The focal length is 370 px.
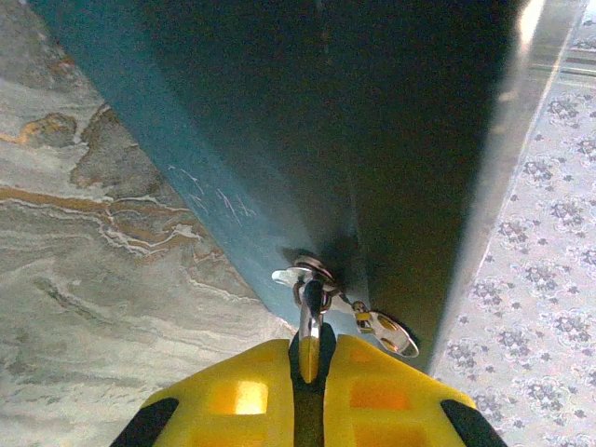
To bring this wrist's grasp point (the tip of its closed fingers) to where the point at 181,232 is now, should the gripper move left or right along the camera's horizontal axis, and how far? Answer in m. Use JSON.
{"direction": "left", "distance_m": 0.036}

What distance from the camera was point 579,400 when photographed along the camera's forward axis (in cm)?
52.1

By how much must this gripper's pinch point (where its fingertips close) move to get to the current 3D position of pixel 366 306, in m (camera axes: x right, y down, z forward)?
(0.018, -0.011, 0.010)

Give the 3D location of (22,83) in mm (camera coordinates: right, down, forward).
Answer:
(-48, -24, 63)

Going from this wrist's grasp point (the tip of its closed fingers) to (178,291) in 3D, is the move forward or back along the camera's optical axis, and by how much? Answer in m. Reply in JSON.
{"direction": "forward", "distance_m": 0.024}

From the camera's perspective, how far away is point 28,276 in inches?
2.99

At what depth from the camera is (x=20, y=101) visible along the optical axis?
64 mm

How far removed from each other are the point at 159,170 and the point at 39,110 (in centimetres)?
3.0

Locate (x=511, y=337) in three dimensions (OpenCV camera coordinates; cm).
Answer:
(33.7, 17.8, 56.6)

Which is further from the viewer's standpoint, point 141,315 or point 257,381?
point 141,315

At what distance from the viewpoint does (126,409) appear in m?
0.117

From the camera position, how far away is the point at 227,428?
0.190 feet

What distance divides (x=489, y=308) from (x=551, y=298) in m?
0.090

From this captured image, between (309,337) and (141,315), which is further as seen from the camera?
(141,315)

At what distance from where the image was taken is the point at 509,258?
0.589 m

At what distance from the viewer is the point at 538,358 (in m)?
0.548

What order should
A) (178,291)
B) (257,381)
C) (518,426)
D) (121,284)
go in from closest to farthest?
(257,381), (121,284), (178,291), (518,426)

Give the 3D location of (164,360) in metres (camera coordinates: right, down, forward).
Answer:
(-0.045, 0.047, 0.124)

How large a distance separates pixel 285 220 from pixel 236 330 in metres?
0.090

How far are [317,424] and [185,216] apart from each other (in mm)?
68

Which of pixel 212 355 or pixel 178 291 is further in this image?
pixel 212 355

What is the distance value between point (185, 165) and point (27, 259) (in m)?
0.038

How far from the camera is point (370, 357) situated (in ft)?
0.259

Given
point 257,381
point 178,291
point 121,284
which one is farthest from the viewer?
point 178,291

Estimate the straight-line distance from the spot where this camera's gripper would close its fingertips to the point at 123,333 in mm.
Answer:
53

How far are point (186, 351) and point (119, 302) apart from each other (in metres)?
0.043

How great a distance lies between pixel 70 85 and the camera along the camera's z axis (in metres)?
0.069
